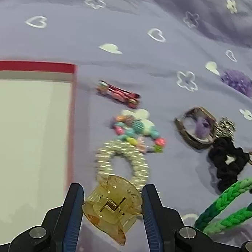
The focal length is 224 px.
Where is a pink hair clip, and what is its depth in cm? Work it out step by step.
Pixel: (118, 93)
Endpoints: (96, 86), (139, 103)
Span in pixels = √((139 − 96)² + (103 − 86)²) = 46 px
Actual span ≈ 6.2 cm
Depth = focal length × actual span ÷ span in pixels = 224 × 6.2 ÷ 46 = 30.2 cm
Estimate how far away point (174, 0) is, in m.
0.46
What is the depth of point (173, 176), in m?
0.24
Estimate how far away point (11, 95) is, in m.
0.26
